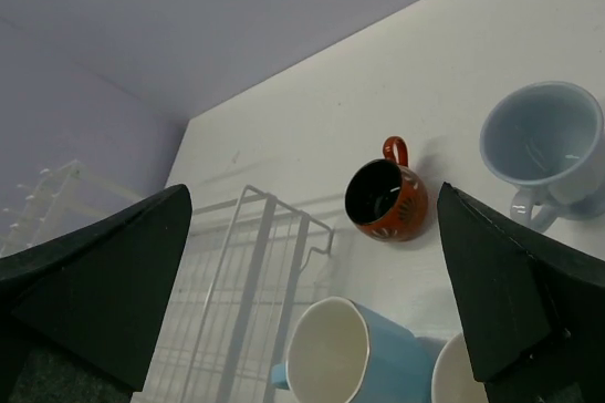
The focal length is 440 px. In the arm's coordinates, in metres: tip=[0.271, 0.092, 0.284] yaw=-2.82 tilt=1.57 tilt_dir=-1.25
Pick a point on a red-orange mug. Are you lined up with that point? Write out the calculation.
Red-orange mug: at (376, 194)
Going straight down, the gripper lands at: (579, 355)
Offset right in the image ≈ -0.145 m
Offset up in the image ≈ 0.185 m
Image right, in the arm's axes = (cos(yaw), sin(yaw)) = (cos(-2.82), sin(-2.82)) = (-0.949, -0.316)
Image up, in the arm's axes = (-sin(yaw), cos(yaw)) = (0.316, -0.949)
Move = offset right × image right + offset up × image up = -0.145 × (-0.949, -0.316) + 0.185 × (0.316, -0.949) = (0.196, -0.130) m
Goal = tip + move = (0.271, 0.092) + (0.196, -0.130) = (0.467, -0.038) m
Distance to move = √(0.196² + (-0.130)²) = 0.235 m
Lined up (within 0.02 m)? 0.235 ≥ 0.02, so no
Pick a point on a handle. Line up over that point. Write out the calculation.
Handle: at (523, 200)
Going straight down, the gripper lands at: (579, 355)
Offset right in the image ≈ 0.017 m (measured in the arm's xy plane; from this camera angle, the point appears left of the landing spot)
Offset up in the image ≈ 0.083 m
Image right, in the arm's axes = (cos(yaw), sin(yaw)) = (cos(-2.82), sin(-2.82)) = (-0.949, -0.316)
Image up, in the arm's axes = (-sin(yaw), cos(yaw)) = (0.316, -0.949)
Move = offset right × image right + offset up × image up = 0.017 × (-0.949, -0.316) + 0.083 × (0.316, -0.949) = (0.010, -0.084) m
Goal = tip + move = (0.271, 0.092) + (0.010, -0.084) = (0.281, 0.008) m
Distance to move = √(0.010² + (-0.084)²) = 0.085 m
Already lined up (within 0.02 m)? 0.085 ≥ 0.02, so no
